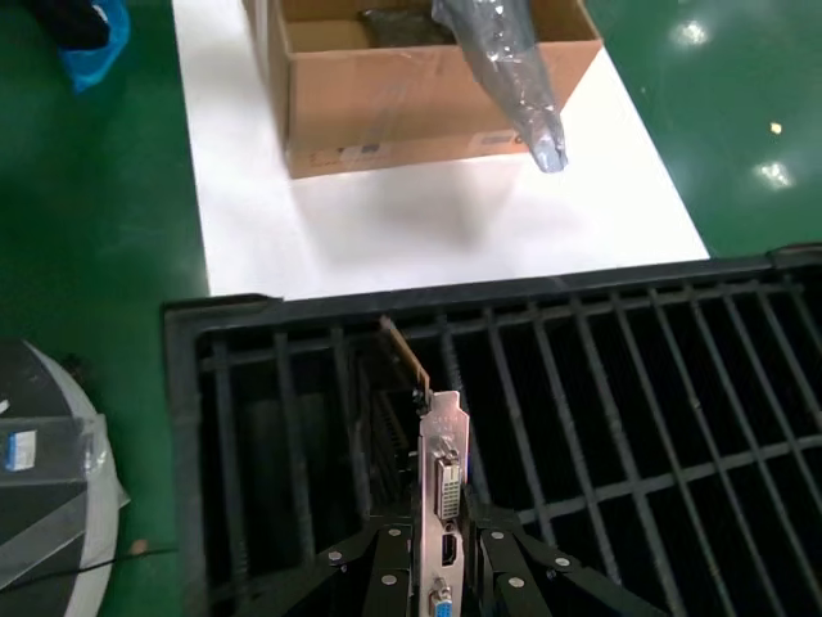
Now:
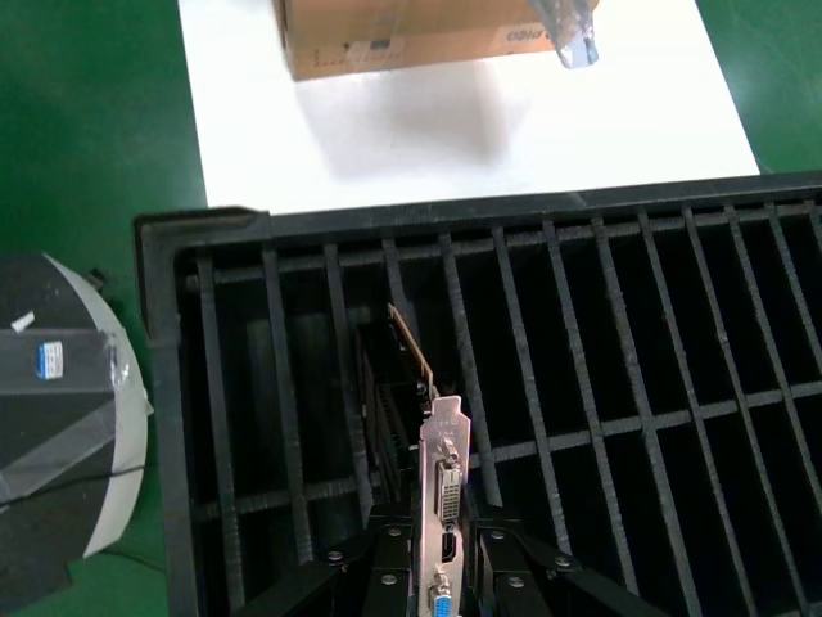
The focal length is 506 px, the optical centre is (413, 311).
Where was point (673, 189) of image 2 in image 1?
[639, 272]
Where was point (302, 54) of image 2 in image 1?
[300, 156]
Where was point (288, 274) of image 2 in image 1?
[296, 355]
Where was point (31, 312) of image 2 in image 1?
[5, 401]
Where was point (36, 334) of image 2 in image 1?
[8, 423]
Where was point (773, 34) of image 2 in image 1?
[703, 135]
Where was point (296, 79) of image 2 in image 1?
[293, 177]
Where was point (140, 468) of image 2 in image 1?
[108, 563]
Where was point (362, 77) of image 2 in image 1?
[354, 175]
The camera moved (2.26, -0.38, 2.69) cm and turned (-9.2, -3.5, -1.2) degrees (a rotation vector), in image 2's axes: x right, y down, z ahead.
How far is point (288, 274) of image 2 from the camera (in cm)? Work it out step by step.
Same point in image 1: (296, 355)
Lens distortion: small
Corrected for the turn = (296, 355) rotated by (9.2, 3.5, 1.2) degrees = (328, 271)
Parallax in x = 328 − 288 = 40 px
Pixels from centre = 328 − 413 = -85 px
Depth = (focal length × move right − pixels from centre × move ahead) ÷ parallax = (506 × 2.26 − (-85) × 2.69) ÷ 40 = (1143.56 − (-228.65)) ÷ 40 = 1372.21 ÷ 40 = 34.3 cm
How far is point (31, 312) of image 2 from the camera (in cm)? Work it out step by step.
Same point in image 1: (5, 401)
Lens distortion: small
Corrected for the turn = (5, 401) rotated by (9.2, 3.5, 1.2) degrees = (58, 309)
Parallax in x = 58 − 31 = 27 px
Pixels from centre = 58 − 413 = -355 px
Depth = (focal length × move right − pixels from centre × move ahead) ÷ parallax = (506 × 2.26 − (-355) × 2.69) ÷ 27 = (1143.56 − (-954.95)) ÷ 27 = 2098.51 ÷ 27 = 77.7 cm
